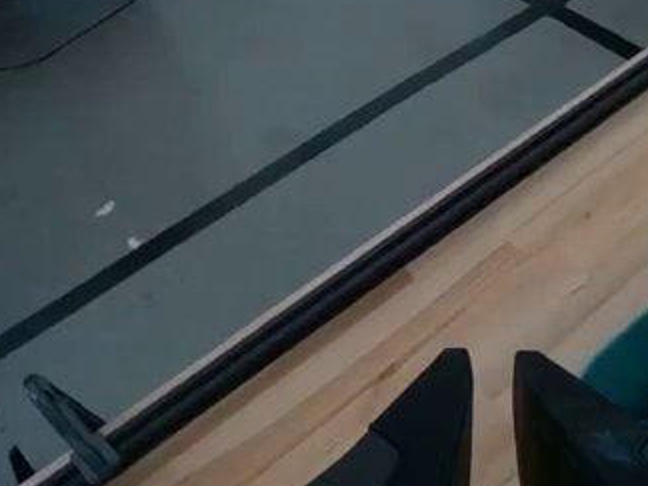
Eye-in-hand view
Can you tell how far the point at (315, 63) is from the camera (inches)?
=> 82.6
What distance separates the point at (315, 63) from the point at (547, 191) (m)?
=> 1.667
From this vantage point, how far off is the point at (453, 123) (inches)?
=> 70.5
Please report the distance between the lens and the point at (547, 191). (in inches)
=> 20.8
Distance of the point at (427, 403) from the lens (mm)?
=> 81
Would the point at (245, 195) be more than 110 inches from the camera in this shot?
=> No.
